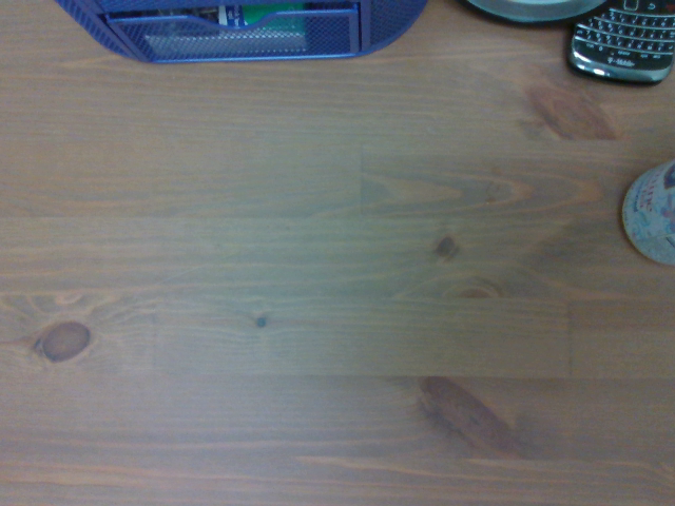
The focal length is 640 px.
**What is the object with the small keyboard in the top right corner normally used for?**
Making calls and sending messages

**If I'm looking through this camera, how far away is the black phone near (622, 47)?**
37.8 cm from the camera.

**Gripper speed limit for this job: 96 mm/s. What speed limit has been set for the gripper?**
The gripper speed limit is 96 mm/s.

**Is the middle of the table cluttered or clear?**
Clear

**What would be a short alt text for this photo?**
Mostly clear wooden tabletop with items along its edges

